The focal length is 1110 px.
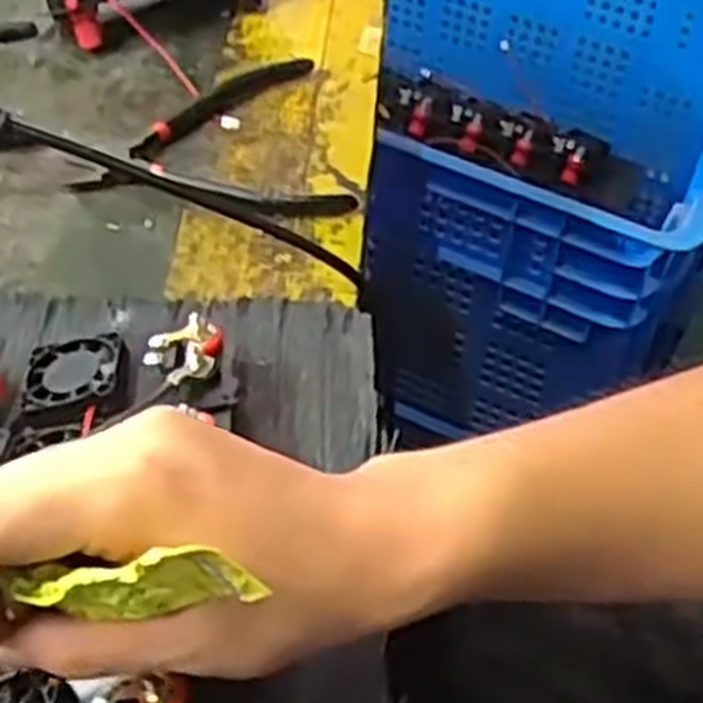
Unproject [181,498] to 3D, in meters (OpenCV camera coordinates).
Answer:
(-0.046, 0.040, 0.300)

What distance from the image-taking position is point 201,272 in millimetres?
528

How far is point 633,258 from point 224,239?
0.350 metres

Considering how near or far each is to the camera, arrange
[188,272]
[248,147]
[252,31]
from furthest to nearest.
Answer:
[252,31] → [248,147] → [188,272]

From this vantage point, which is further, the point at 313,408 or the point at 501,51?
the point at 501,51

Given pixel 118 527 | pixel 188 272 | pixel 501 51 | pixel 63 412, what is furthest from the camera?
pixel 501 51

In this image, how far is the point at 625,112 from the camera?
3.700 ft

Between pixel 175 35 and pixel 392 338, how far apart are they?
15.04 inches

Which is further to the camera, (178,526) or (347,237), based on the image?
(347,237)

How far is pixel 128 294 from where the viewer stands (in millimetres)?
516

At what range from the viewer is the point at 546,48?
1.125m

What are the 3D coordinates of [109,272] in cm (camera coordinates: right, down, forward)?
(-11.4, -3.7, 52.5)

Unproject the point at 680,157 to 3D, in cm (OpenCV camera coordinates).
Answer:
(33.6, -19.7, 113.1)

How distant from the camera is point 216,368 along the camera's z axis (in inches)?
17.80

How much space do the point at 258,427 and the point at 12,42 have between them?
12.49 inches

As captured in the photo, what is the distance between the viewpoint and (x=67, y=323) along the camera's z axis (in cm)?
49.8

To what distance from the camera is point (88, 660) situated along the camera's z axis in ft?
1.032

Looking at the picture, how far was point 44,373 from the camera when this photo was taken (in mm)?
456

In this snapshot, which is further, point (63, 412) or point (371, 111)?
point (371, 111)

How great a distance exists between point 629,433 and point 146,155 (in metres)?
0.322

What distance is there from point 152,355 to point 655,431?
0.204 m

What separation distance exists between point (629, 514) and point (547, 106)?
0.867 m

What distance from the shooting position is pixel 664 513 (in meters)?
0.348
